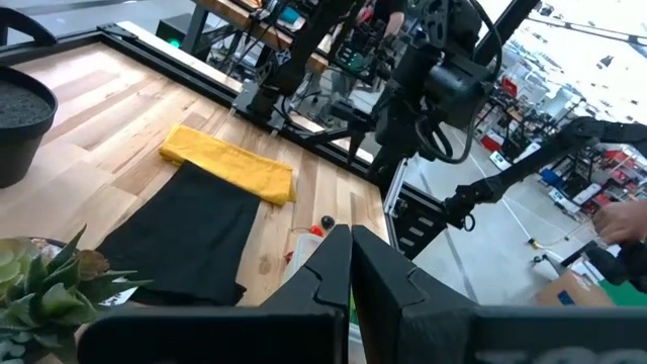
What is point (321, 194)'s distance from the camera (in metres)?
0.70

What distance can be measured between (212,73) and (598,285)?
11.543 feet

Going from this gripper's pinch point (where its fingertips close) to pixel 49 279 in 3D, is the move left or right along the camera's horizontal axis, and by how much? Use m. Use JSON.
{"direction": "left", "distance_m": 0.208}

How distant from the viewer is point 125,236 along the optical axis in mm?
388

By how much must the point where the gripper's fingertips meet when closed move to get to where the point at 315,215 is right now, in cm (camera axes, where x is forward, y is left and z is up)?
(52.1, 2.9, -4.1)

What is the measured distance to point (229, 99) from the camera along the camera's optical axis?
0.78 metres

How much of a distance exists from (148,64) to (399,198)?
68.9cm

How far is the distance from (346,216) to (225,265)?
31.7 centimetres

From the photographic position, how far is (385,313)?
6.7 cm

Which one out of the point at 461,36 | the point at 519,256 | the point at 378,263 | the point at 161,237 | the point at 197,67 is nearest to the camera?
the point at 378,263

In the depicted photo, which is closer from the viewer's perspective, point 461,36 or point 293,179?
point 461,36

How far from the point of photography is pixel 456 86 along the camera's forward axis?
0.43 m

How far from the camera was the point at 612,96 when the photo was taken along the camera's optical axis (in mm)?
4045

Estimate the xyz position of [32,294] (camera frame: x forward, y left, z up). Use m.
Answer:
(0.222, 0.200, -0.075)

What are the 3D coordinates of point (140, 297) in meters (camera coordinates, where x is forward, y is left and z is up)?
(0.347, 0.198, -0.121)

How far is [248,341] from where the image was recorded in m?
0.04

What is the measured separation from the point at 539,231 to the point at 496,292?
2074 mm

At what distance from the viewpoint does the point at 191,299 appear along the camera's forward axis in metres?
0.36

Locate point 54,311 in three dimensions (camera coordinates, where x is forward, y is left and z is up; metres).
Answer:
(0.219, 0.184, -0.086)

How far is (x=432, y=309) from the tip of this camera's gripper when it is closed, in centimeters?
5.5

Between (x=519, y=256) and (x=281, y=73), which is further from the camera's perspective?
(x=519, y=256)

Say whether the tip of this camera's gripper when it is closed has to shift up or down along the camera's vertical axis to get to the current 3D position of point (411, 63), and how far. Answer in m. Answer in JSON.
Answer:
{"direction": "up", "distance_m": 0.196}

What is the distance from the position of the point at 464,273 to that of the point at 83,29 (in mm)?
2718

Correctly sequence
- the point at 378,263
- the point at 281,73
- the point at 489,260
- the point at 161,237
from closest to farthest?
the point at 378,263 < the point at 161,237 < the point at 281,73 < the point at 489,260

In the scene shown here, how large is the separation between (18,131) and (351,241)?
38.4 cm

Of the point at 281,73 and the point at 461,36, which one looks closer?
the point at 461,36

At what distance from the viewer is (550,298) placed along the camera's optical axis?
274.6 cm
